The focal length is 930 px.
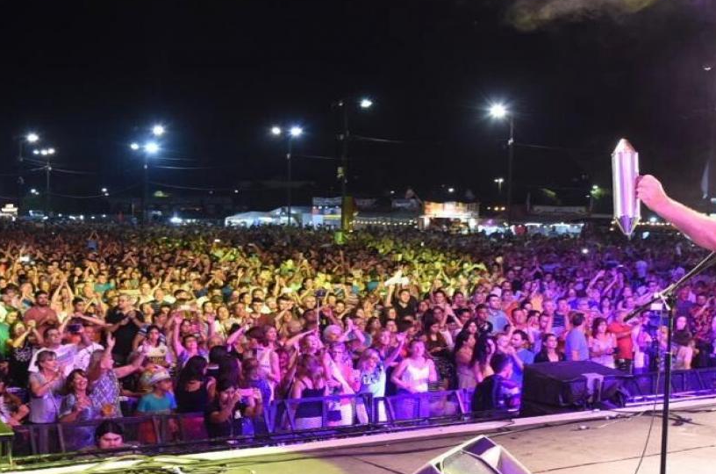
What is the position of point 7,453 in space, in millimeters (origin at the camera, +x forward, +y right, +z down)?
(5505, -2063, 1276)

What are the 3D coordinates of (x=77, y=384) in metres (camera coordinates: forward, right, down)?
(7.05, -2.11, 1.11)

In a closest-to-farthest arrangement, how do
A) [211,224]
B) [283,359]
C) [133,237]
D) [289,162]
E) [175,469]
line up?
[175,469] < [283,359] < [133,237] < [289,162] < [211,224]

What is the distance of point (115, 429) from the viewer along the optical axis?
6.77 metres

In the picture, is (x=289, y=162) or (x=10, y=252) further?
(x=289, y=162)

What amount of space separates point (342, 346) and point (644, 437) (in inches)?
138

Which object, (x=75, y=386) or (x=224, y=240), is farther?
(x=224, y=240)

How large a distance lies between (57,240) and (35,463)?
22.8m

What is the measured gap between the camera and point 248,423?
741 centimetres

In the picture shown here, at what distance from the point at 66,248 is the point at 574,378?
710 inches

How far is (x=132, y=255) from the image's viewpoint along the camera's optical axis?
64.1 ft

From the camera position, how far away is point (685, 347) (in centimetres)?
1037

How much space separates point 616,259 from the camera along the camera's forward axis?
2329cm

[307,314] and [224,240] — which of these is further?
[224,240]

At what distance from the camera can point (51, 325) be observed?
9.32 meters

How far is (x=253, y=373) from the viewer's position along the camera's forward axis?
7611 mm

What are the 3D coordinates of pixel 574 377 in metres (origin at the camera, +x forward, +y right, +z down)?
(7.13, 1.69, 1.10)

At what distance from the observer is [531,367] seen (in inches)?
293

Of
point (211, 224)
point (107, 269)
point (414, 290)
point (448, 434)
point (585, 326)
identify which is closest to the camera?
point (448, 434)

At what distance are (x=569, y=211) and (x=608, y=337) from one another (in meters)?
65.4

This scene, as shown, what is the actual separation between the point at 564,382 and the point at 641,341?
421 centimetres

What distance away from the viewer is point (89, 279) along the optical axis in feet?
44.6

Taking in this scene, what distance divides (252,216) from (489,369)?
57.8m
